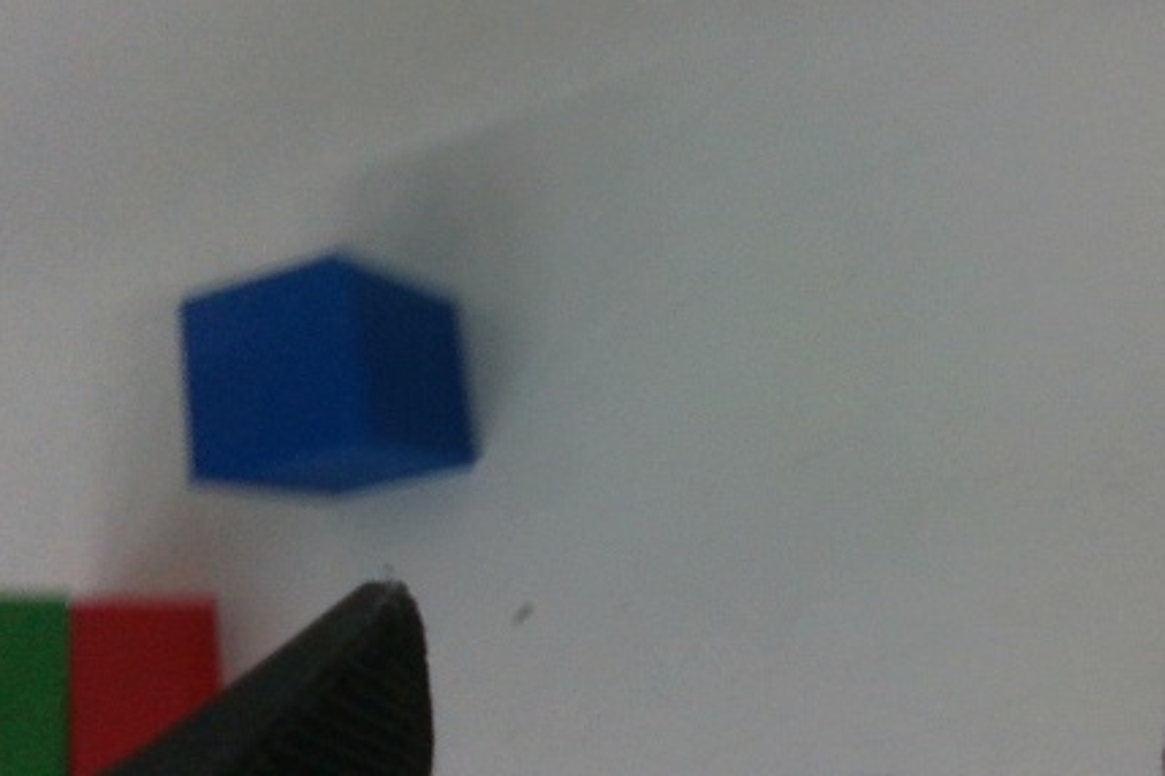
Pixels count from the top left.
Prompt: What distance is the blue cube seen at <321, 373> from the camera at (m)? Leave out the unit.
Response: 0.297

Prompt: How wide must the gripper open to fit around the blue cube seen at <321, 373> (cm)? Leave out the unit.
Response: 7.0

